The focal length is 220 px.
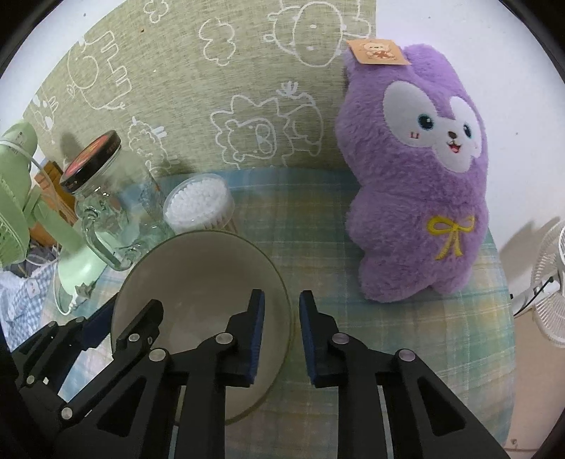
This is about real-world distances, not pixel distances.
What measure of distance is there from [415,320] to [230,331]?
0.154m

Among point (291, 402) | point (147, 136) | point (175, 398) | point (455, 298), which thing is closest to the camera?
point (175, 398)

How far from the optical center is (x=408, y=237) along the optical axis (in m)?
0.124

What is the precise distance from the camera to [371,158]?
5.01 inches

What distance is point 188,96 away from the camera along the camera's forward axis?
0.182 m

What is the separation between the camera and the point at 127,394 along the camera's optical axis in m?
0.044

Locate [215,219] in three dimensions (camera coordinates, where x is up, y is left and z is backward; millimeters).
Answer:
(16, 47, -150)

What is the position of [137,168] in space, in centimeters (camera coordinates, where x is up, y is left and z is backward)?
(6.9, 13.4, -16.3)

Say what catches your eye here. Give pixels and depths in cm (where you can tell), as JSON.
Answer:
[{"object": "purple plush toy", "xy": [420, 177], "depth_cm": 10.8}, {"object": "white fan", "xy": [547, 282]}]

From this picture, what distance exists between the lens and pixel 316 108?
7.46 inches

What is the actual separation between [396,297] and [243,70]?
24.5 centimetres

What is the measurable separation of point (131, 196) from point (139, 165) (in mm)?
36

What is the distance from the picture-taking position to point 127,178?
0.486 feet

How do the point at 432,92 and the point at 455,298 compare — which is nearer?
the point at 432,92

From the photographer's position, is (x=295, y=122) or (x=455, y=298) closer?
(x=455, y=298)

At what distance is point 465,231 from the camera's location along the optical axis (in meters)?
0.110

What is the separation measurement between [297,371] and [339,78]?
10.14 inches

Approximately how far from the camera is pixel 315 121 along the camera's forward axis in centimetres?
20.2
